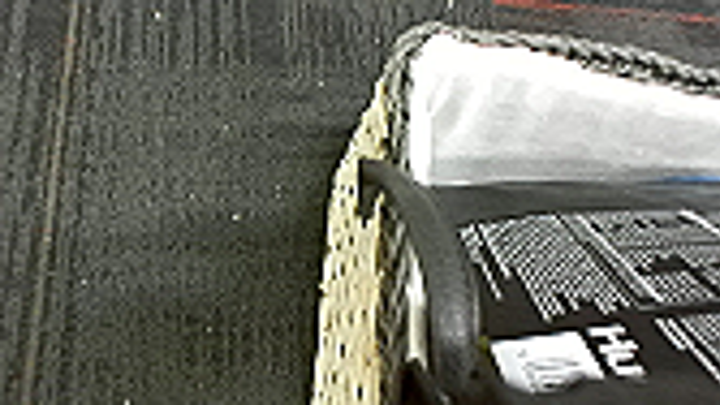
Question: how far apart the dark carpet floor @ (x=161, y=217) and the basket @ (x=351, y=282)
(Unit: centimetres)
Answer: Around 17.8 centimeters

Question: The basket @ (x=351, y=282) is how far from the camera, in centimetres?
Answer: Around 21.1 centimeters

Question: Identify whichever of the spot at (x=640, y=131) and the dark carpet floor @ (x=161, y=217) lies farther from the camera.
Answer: The dark carpet floor @ (x=161, y=217)

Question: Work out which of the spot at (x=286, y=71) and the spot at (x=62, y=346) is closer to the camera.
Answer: The spot at (x=62, y=346)

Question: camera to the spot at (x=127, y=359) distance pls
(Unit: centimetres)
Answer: Around 26.5 centimeters

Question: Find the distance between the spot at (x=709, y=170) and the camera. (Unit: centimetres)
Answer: Around 27.5 centimeters

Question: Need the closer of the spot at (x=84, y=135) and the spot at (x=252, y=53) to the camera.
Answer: The spot at (x=84, y=135)

